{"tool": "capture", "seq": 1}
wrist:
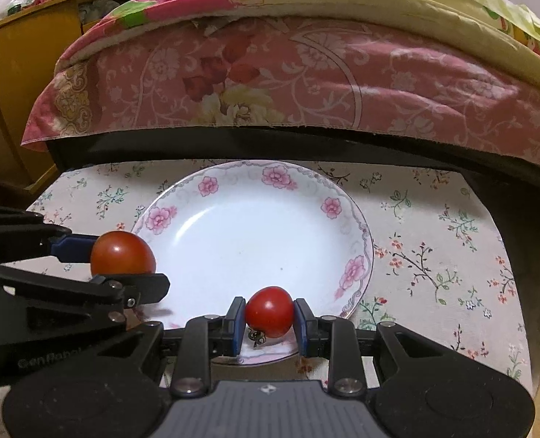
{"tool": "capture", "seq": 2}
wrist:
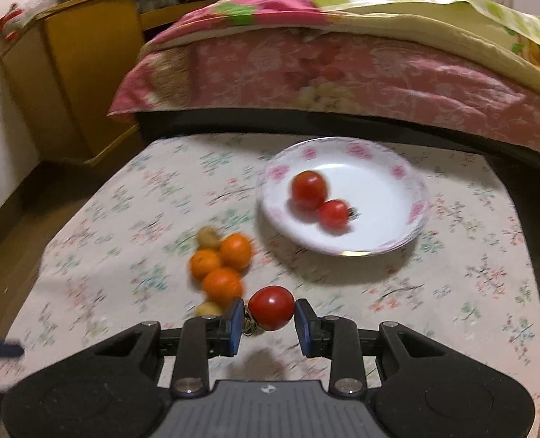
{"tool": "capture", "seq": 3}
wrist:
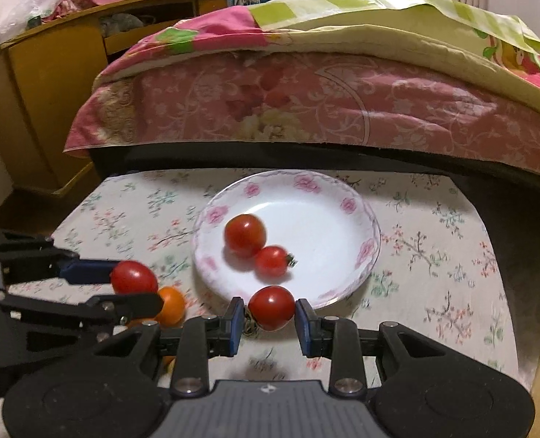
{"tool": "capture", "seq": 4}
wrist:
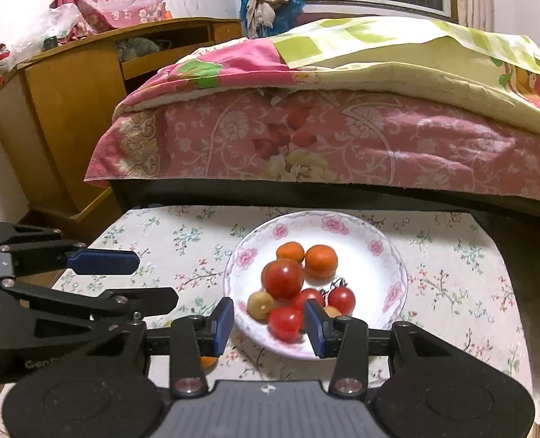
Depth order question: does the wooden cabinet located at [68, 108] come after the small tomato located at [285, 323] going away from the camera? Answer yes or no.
Yes
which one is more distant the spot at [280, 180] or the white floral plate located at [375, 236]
The spot at [280, 180]
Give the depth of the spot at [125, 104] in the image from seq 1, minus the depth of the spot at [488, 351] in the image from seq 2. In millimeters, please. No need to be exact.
120 mm
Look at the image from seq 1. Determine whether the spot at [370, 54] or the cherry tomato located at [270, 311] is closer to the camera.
The cherry tomato located at [270, 311]
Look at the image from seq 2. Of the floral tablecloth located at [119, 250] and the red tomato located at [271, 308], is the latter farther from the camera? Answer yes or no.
No
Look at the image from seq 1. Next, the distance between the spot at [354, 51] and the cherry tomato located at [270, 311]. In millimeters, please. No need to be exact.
Approx. 223 mm
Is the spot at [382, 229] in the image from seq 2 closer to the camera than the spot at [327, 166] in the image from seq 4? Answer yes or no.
Yes
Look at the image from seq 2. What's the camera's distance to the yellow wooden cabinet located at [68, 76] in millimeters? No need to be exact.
Approx. 525 mm
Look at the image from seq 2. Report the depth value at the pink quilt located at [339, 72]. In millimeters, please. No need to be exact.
Approx. 314 mm
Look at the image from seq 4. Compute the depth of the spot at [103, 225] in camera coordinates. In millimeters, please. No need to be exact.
Approx. 808 mm
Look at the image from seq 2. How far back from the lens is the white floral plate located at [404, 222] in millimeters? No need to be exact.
Approx. 259 mm
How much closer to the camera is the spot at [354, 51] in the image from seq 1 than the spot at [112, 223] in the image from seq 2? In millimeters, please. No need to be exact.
112 mm
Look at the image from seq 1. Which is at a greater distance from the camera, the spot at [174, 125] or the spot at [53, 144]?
The spot at [53, 144]
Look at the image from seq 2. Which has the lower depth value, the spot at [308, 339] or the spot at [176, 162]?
The spot at [308, 339]
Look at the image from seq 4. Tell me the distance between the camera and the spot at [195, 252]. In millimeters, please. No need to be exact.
Approx. 344 mm
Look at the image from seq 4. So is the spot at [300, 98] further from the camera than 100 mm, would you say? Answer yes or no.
Yes
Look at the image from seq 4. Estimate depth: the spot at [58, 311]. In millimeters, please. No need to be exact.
Approx. 92 mm
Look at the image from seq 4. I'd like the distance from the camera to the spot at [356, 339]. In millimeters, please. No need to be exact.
Approx. 82 mm
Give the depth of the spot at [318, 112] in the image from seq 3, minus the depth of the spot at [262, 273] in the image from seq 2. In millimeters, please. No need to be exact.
49 mm
